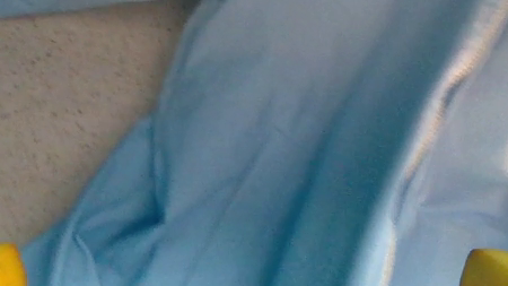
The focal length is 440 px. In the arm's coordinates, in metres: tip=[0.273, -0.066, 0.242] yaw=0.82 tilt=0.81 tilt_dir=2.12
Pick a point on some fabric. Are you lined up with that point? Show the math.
Fabric: at (325, 123)
Where the gripper would land if lowered vertically: (155, 253)
Offset right in the image ≈ 0.122 m
Offset up in the image ≈ 0.095 m
Image right, in the arm's axes = (cos(yaw), sin(yaw)) = (cos(0.82), sin(0.82)) = (0.682, 0.731)
Image up, in the arm's axes = (-sin(yaw), cos(yaw)) = (-0.731, 0.682)
Move = offset right * image right + offset up * image up = 0.122 * (0.682, 0.731) + 0.095 * (-0.731, 0.682) = (0.014, 0.154) m
Target = tip + move = (0.273, -0.066) + (0.014, 0.154) = (0.287, 0.088) m
Length of the move = sqrt(0.014^2 + 0.154^2) = 0.155 m
Lined up (within 0.02 m)? 0.155 >= 0.02, so no
